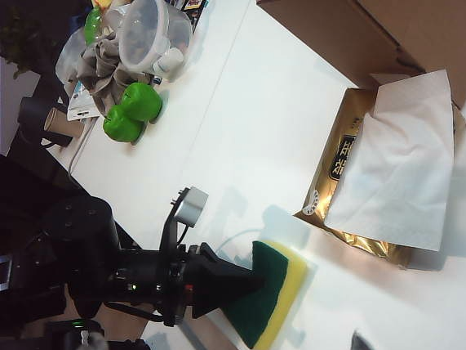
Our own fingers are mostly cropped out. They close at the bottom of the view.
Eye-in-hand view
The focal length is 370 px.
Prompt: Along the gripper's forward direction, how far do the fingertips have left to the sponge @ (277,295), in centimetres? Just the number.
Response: 22

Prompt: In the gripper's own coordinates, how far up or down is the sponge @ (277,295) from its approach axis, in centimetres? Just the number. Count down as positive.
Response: 22

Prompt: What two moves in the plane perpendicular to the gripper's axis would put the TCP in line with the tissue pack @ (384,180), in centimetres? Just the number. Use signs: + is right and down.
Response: 10, 6

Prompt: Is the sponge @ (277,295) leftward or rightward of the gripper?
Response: right

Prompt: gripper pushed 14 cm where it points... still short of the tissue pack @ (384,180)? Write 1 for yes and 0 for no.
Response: 1

